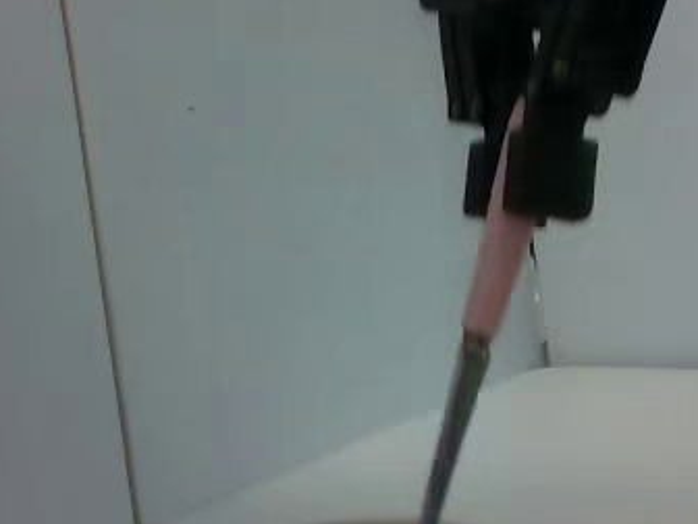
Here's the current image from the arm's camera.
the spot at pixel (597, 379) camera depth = 851 mm
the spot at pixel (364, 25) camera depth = 757 mm
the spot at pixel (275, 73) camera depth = 694 mm
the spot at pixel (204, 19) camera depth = 649 mm
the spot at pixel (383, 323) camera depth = 771 mm
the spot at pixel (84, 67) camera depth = 586 mm
